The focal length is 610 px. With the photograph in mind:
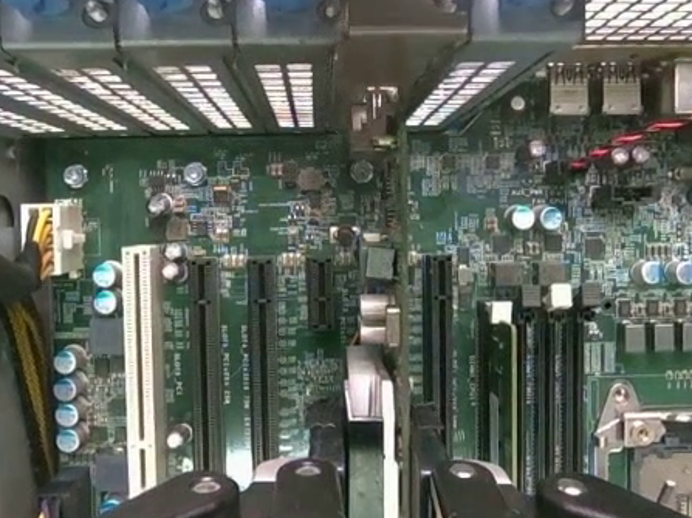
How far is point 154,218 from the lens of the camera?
21.2 cm

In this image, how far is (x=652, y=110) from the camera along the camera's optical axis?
0.204 meters

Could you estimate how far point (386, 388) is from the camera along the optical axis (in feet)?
0.463

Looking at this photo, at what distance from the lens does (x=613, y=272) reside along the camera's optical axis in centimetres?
22.0

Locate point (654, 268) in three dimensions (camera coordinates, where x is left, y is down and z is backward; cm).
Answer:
(-10.6, 0.3, -21.1)

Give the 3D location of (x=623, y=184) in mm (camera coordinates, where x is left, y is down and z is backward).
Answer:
(-99, -27, -218)

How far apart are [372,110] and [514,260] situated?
0.320 ft

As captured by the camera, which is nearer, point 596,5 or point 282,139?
point 596,5

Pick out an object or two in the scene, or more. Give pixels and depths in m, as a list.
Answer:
- gpu (370,391): 0.142 m

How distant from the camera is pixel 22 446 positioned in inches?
8.10

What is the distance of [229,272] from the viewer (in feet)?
0.702

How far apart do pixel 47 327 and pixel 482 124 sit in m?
0.168

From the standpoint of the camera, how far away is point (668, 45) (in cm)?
17.7

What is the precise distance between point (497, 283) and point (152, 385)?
12.2cm

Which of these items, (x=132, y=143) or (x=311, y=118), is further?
(x=132, y=143)

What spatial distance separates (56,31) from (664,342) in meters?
0.209

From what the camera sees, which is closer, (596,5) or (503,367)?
(596,5)

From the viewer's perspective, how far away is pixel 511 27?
4.18 inches
